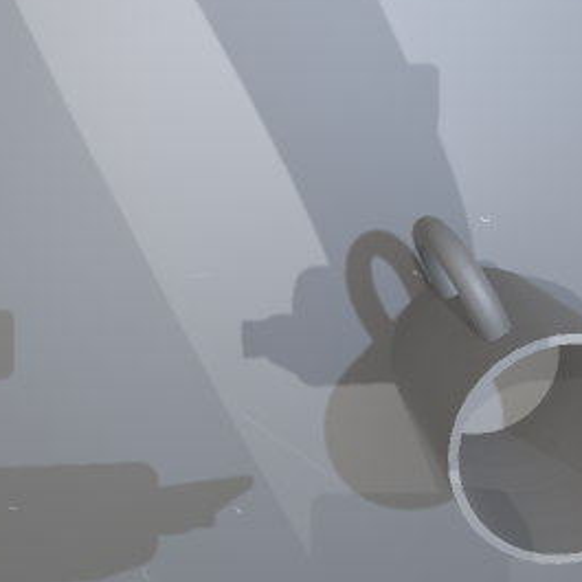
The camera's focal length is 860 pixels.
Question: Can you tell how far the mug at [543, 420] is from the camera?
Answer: about 0.345 m

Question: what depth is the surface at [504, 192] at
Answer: about 0.342 m

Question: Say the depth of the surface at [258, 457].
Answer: about 0.360 m

